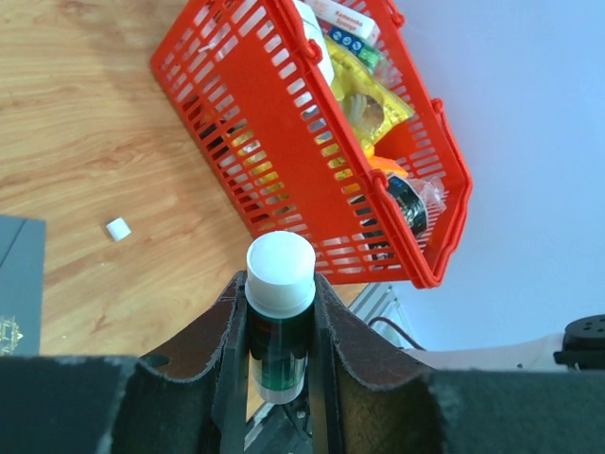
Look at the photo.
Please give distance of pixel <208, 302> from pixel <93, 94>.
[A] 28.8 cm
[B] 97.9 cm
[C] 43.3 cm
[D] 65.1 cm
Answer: [A]
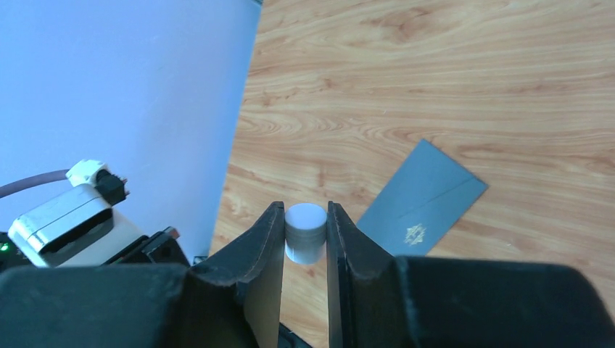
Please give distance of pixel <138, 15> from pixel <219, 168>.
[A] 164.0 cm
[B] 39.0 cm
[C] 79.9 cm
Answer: [B]
